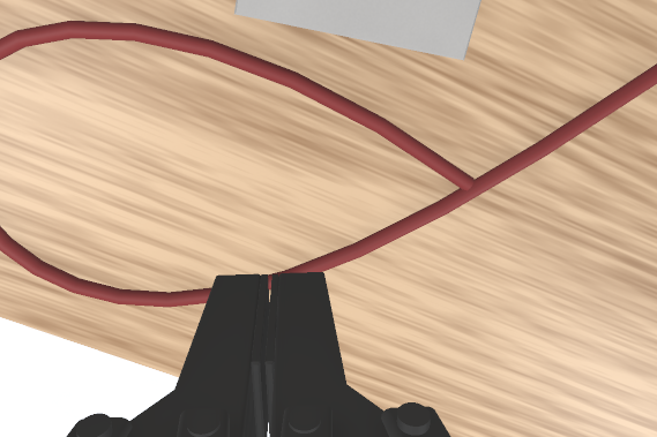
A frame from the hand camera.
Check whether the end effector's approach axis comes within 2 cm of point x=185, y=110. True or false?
false
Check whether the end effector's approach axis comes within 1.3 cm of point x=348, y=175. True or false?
false
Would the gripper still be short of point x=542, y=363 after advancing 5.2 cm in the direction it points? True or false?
true
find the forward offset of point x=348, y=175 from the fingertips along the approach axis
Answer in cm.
~12.5 cm
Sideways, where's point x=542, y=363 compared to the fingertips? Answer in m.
0.126 m to the right
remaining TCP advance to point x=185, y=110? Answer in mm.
~125 mm
